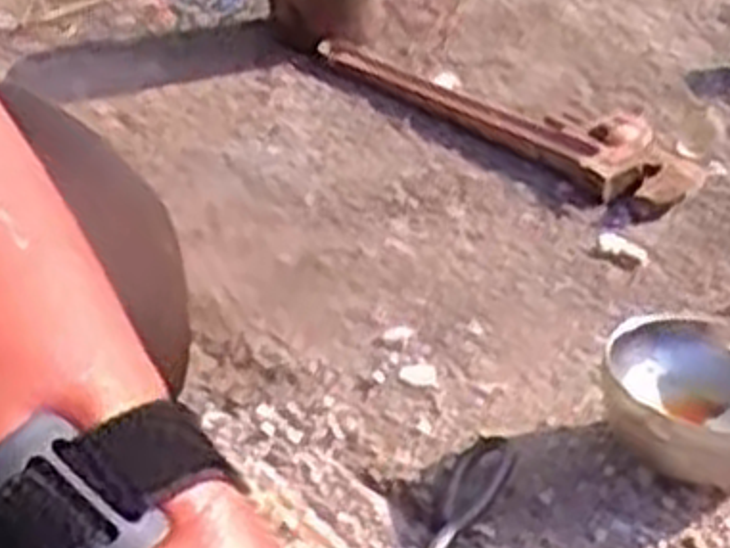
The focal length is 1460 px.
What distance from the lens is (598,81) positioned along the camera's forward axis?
1.43m

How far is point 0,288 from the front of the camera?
12.29 inches

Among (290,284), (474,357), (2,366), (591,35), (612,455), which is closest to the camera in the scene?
(2,366)

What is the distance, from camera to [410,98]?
1425mm

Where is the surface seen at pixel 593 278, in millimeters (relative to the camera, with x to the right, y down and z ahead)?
(177, 4, 1123)

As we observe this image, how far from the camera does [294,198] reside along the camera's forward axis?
1.26 m

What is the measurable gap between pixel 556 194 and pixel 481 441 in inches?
14.35

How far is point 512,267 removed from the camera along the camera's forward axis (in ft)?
3.77

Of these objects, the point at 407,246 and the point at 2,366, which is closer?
the point at 2,366

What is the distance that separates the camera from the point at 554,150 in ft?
4.23

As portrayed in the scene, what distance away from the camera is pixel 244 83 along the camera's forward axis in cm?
146.6

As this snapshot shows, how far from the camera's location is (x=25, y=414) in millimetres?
304

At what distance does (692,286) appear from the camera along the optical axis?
111.1 cm

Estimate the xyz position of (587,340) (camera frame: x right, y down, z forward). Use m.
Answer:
(0.161, 0.048, 1.050)

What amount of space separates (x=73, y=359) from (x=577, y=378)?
0.73 m

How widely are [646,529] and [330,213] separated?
1.509 feet

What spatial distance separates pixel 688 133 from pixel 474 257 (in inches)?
10.71

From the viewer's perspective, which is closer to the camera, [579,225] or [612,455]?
[612,455]

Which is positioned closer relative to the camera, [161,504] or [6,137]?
[161,504]

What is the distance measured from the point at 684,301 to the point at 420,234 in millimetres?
227

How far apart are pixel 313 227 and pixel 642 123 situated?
0.33m

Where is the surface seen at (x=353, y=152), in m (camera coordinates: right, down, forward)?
(-0.010, -0.109, 1.321)

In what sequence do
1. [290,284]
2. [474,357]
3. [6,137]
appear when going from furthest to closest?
1. [290,284]
2. [474,357]
3. [6,137]
